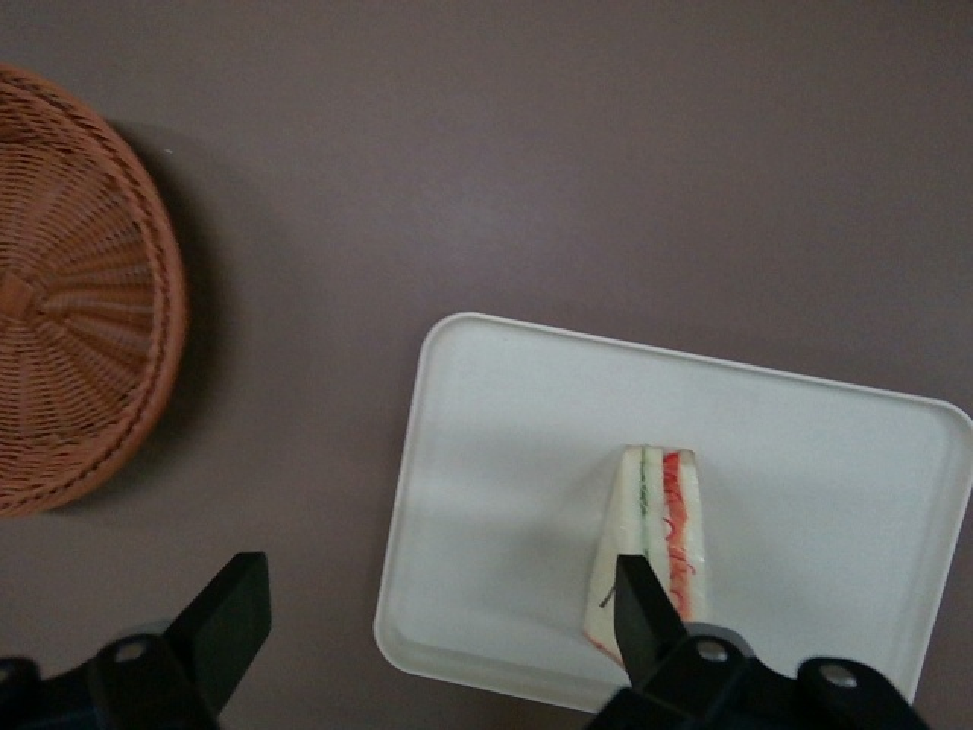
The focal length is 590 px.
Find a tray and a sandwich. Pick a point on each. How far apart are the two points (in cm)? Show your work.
Tray: pixel (502, 457), depth ≈ 41.6 cm
Sandwich: pixel (657, 526), depth ≈ 38.5 cm
Offset in the image plane ≈ 10.9 cm
Depth offset = 41.6 − 38.5 = 3.1 cm
Straight-line distance = √(offset in the image plane² + depth offset²) = √(10.9² + 3.1²) = 11.3 cm
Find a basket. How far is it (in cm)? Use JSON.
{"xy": [78, 288], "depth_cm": 41.3}
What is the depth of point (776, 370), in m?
0.396
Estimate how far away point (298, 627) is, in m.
0.440
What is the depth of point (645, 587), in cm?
12.6
